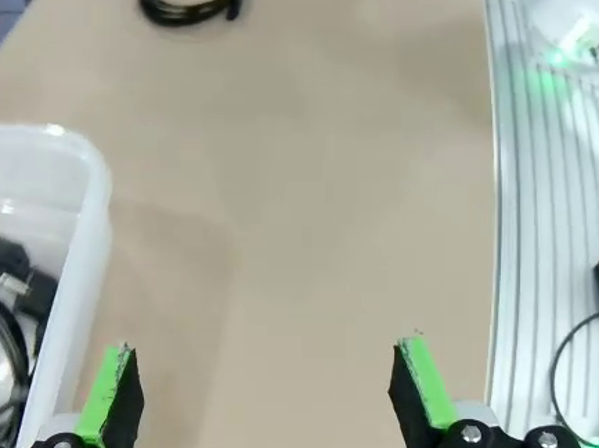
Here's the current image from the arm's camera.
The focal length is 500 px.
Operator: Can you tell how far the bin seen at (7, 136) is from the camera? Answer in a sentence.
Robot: From the viewpoint of this photo, the bin seen at (7, 136) is 341 mm away.
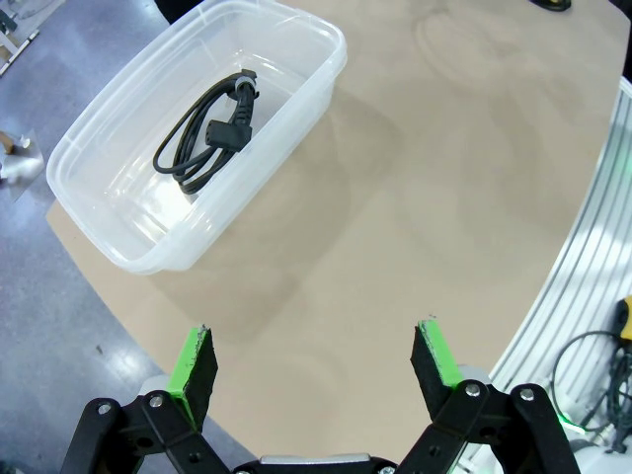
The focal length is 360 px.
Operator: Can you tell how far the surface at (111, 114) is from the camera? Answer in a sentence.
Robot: From the viewpoint of this photo, the surface at (111, 114) is 358 mm away.
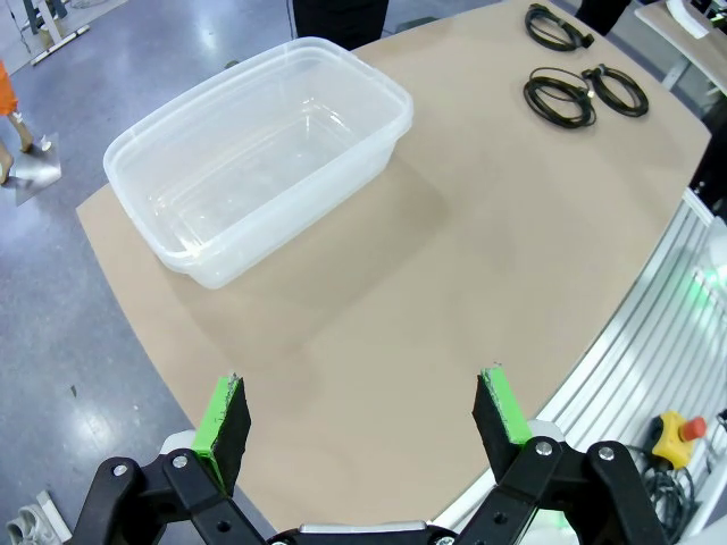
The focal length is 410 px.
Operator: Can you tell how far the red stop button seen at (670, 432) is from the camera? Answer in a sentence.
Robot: From the viewpoint of this photo, the red stop button seen at (670, 432) is 504 mm away.
